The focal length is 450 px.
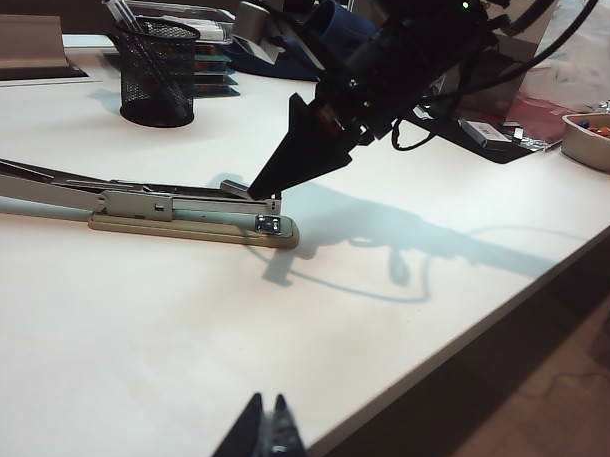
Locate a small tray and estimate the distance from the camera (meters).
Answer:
(593, 139), 0.630 meters

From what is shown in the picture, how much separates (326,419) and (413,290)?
0.457 feet

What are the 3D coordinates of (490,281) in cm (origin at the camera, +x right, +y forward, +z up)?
(15.6, 38.0, -4.5)

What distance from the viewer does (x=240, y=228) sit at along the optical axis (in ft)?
1.200

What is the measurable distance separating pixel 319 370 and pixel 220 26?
21.95 inches

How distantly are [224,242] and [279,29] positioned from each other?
0.163 meters

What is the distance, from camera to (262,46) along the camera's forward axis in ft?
1.075

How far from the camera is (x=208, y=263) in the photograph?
33.8 centimetres

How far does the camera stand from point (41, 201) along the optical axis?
0.343 metres

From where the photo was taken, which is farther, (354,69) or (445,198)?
(445,198)

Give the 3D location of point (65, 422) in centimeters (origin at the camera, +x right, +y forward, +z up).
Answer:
(-11.7, 22.3, -9.5)

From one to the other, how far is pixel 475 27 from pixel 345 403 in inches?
9.90

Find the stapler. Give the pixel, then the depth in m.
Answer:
(183, 213), 0.364 m

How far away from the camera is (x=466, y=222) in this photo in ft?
1.501

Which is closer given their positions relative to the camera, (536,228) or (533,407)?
(536,228)

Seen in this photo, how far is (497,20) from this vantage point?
0.970 feet

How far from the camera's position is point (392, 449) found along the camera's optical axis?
0.975 meters

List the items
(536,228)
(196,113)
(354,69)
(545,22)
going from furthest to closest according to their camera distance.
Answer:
(545,22), (196,113), (536,228), (354,69)

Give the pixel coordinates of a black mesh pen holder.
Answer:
(159, 74)

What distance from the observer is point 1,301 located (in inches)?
10.92
